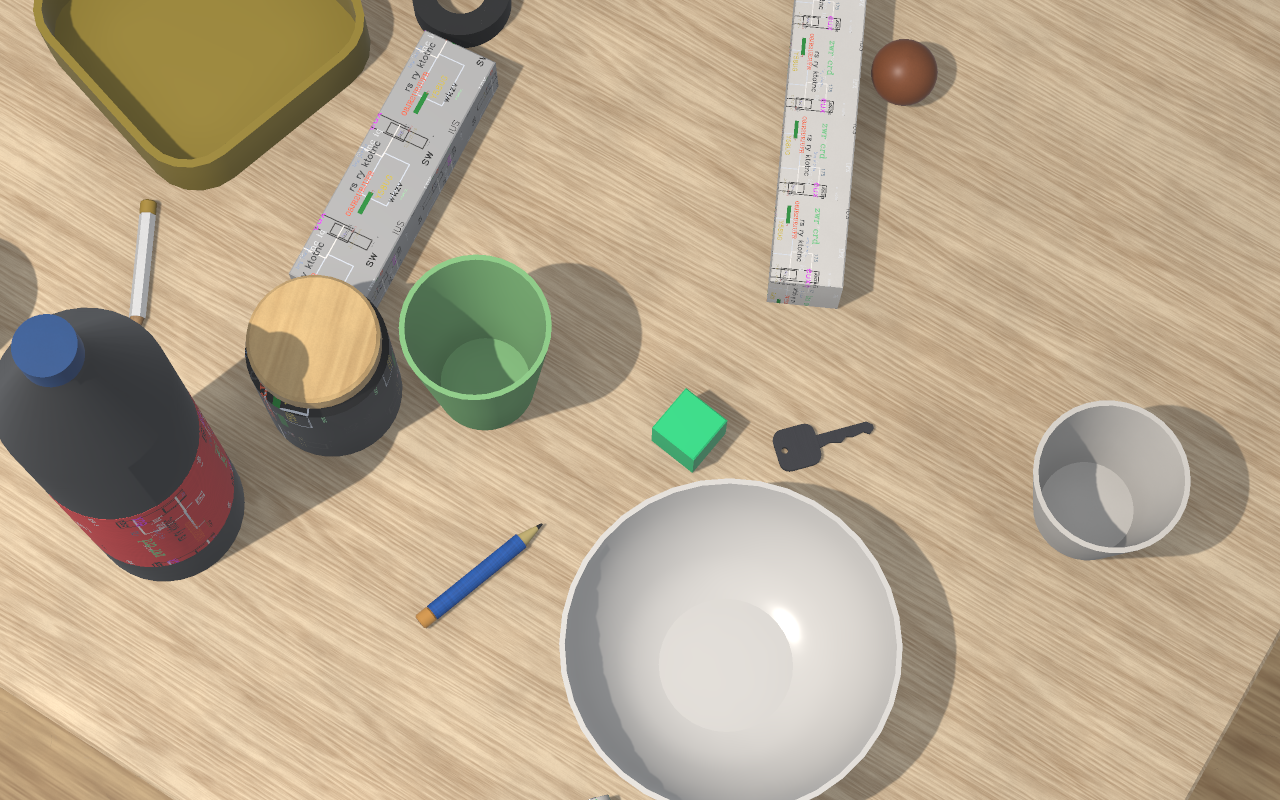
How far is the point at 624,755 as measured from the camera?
130.6cm

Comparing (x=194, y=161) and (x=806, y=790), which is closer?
(x=806, y=790)

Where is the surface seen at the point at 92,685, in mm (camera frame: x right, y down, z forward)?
(-309, 161, 1355)

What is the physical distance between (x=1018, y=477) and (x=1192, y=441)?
10.5 cm

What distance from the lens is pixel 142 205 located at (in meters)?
1.425

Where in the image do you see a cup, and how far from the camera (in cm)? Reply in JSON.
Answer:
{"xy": [1108, 480], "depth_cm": 138.9}

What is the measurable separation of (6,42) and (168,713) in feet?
1.401

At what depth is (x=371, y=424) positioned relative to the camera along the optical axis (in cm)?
135.6

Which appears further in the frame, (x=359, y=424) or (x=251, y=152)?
(x=251, y=152)

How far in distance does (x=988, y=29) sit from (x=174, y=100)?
0.497 m

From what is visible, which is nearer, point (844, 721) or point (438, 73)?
point (844, 721)

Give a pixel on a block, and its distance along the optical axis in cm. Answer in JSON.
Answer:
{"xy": [689, 430], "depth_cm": 136.7}

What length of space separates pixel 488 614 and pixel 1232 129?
53.6cm

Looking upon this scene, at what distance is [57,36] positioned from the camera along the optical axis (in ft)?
4.793

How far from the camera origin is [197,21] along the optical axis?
1465 millimetres

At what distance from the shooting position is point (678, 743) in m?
1.340

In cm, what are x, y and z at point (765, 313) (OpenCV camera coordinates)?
(7.4, -5.1, 141.9)

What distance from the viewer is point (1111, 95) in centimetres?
146.0

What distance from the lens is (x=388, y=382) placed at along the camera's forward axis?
1336mm
